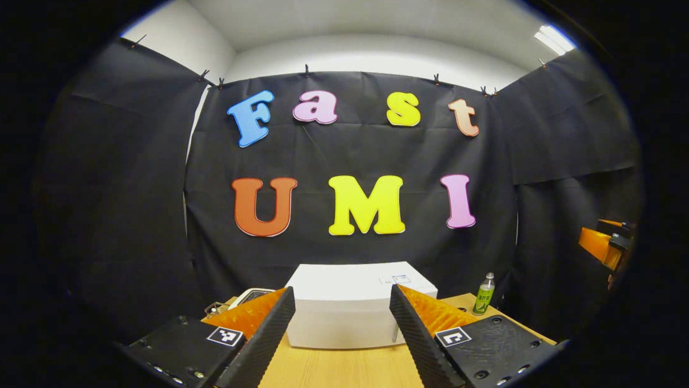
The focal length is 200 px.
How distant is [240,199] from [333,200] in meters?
0.407

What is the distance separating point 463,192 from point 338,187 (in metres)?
0.600

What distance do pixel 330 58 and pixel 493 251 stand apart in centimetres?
153.8

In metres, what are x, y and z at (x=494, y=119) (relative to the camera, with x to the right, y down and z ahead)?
(0.931, -0.543, 0.912)

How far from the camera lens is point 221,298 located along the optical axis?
0.714 meters

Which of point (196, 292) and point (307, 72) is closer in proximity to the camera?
point (196, 292)

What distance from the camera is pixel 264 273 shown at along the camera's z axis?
0.758 meters

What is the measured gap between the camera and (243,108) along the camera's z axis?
84.1 cm

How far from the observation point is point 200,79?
27.77 inches

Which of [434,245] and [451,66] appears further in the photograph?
[451,66]

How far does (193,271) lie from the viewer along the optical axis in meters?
0.676

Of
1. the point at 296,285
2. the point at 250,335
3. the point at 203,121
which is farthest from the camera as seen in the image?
the point at 203,121

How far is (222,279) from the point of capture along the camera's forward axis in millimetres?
727

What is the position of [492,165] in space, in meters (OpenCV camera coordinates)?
(0.799, -0.183, 0.868)

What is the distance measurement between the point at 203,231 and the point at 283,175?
0.473m

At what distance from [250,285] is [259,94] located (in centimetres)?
106.3

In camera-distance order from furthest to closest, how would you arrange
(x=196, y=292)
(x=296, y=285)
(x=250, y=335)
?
(x=196, y=292) > (x=296, y=285) > (x=250, y=335)

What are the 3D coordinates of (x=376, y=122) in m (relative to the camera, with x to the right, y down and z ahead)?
(0.151, -0.384, 0.895)

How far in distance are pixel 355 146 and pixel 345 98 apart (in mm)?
306

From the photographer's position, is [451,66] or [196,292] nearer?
[196,292]

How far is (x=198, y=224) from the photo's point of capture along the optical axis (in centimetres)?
71.6

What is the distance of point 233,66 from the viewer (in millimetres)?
898

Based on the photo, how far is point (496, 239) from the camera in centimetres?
81.6
